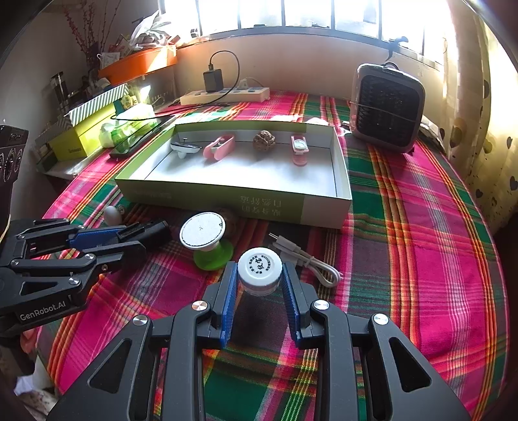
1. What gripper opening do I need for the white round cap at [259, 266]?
About 0.025 meters
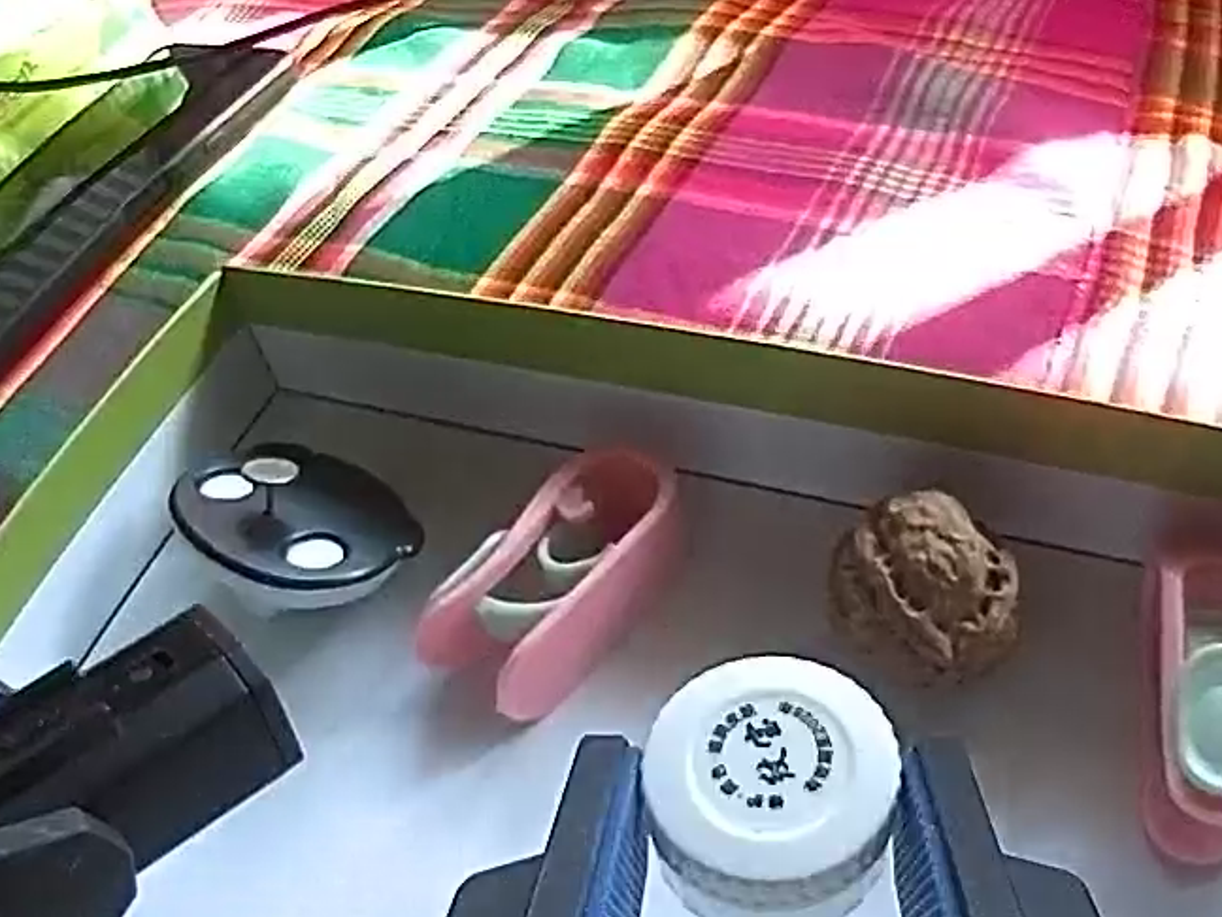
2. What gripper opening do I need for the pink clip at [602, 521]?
About 0.025 meters
